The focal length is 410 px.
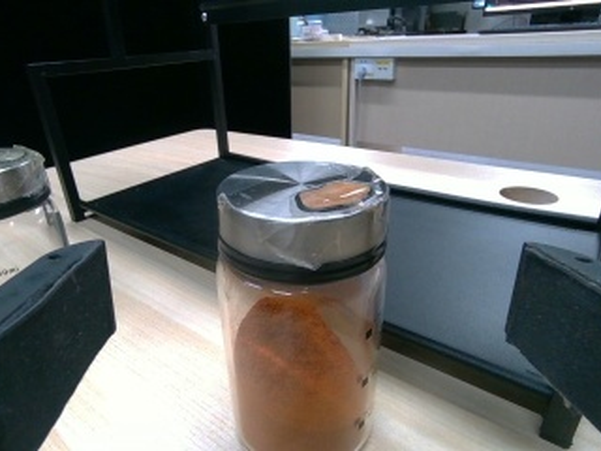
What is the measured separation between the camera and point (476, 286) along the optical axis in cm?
28.0

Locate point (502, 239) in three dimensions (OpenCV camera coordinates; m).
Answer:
(0.161, 0.011, 0.340)

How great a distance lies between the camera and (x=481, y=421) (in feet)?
0.65

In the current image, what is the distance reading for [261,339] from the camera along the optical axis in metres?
0.15

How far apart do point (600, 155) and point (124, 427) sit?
5.287 feet

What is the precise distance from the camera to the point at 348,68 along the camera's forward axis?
1.69 meters

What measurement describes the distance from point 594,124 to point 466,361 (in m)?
1.47

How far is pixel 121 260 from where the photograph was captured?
1.085 ft

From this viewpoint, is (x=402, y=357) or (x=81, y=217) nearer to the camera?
(x=402, y=357)

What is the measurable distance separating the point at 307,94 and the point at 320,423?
1816mm

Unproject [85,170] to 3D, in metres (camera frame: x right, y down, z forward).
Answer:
(-0.304, -0.079, 0.555)

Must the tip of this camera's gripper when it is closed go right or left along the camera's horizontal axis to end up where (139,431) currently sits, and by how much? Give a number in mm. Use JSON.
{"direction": "left", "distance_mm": 78}

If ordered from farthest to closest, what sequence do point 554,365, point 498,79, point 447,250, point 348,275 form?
point 498,79
point 447,250
point 348,275
point 554,365

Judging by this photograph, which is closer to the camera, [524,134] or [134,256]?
[134,256]

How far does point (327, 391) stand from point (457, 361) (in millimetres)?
92

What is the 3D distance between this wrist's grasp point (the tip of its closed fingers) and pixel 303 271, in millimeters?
24

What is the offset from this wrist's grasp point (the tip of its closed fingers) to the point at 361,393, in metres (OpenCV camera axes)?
(0.024, 0.061, 0.054)

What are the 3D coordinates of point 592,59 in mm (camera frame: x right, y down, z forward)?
(877, -502, 1294)

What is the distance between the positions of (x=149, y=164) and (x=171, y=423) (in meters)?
0.45

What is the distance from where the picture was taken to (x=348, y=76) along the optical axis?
169.5 centimetres

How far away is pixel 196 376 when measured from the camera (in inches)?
8.71

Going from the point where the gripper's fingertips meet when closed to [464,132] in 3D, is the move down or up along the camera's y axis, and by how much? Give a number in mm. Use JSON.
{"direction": "up", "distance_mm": 357}

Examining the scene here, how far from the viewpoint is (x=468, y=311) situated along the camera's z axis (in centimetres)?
25.5

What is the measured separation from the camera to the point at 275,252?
0.438ft

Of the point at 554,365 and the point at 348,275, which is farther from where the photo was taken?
the point at 348,275

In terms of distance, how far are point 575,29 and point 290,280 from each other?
70.11 inches

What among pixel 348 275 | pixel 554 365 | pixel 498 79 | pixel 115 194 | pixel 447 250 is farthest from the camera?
pixel 498 79
